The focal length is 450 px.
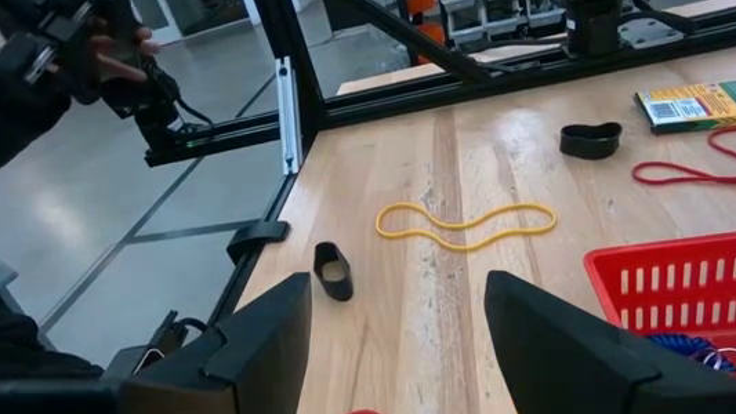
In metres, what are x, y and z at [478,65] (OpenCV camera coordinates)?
(0.136, -0.174, 0.557)

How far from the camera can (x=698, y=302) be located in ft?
0.764

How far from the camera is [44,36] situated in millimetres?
394

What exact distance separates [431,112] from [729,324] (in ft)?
1.317

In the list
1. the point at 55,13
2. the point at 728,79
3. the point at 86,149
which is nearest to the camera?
the point at 55,13

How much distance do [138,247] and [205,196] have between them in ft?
1.518

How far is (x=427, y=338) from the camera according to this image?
28.4cm

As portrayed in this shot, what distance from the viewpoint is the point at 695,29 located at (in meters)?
0.517

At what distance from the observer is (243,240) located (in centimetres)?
42.4

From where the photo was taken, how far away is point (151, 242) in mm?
2237

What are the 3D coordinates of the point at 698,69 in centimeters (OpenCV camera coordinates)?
(35.0, -14.6, 48.4)

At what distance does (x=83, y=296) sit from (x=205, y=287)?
671 mm

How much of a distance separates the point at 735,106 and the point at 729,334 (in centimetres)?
25.1

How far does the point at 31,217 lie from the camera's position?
2970 millimetres

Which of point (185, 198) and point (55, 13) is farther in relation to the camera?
point (185, 198)

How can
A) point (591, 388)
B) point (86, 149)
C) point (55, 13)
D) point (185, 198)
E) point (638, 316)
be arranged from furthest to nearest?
point (86, 149)
point (185, 198)
point (55, 13)
point (638, 316)
point (591, 388)

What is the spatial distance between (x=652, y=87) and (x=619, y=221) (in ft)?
0.767

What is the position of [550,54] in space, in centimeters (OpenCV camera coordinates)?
(22.8, -19.1, 56.7)

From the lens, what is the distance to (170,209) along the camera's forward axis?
98.58 inches

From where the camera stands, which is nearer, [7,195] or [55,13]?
[55,13]

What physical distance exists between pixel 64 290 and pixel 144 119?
187.3 centimetres

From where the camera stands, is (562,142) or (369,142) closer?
(562,142)

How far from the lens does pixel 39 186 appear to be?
3.451 m
